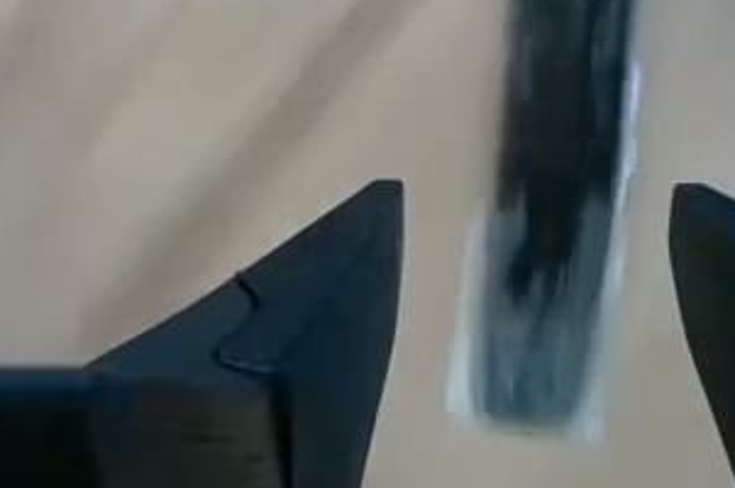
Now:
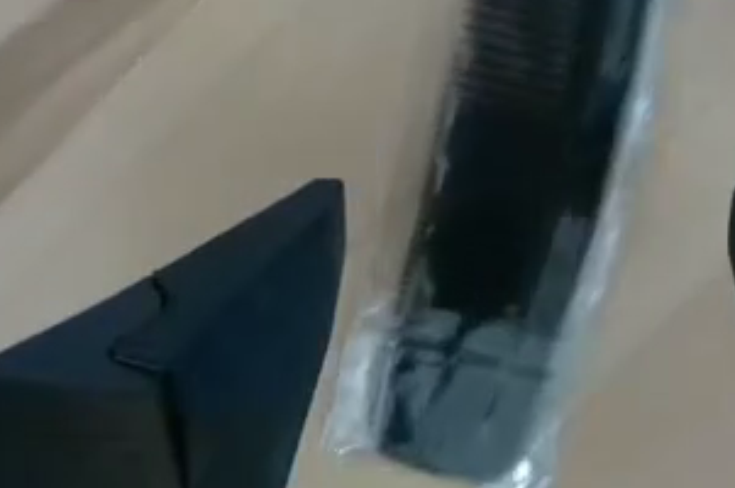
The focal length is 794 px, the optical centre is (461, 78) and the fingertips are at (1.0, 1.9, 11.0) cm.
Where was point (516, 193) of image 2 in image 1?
[549, 228]
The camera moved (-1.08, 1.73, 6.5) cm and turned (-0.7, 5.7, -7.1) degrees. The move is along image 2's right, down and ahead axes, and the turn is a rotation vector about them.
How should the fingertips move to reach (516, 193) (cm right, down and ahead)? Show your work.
Same point in image 1: (549, 228)
Lens distortion: small
With the camera's turn undone = (549, 228) rotated by (0.7, -5.7, 7.1) degrees = (451, 222)
Parallax in x = 451 - 516 = -65 px
Pixels from centre = 451 - 461 = -10 px
Depth = (focal length * move right - pixels from centre * move ahead) / parallax = (794 * (-1.08) - (-10) * 6.5) / (-65) = (-857.52 - (-65)) / (-65) = -792.52 / (-65) = 12.2 cm
Right of the camera = (x - centre x) * depth / focal length = (516 - 461) * 12.2 / 794 = 0.8 cm
Down from the camera = (y - centre y) * depth / focal length = (193 - 78) * 12.2 / 794 = 1.8 cm
Offset = (right, down, depth) - fingertips = (0.8, 1.8, 12.2) - (1.0, 1.9, 11.0) = (-0.2, -0.1, 1.2) cm
Would the fingertips close on that exact spot? maybe
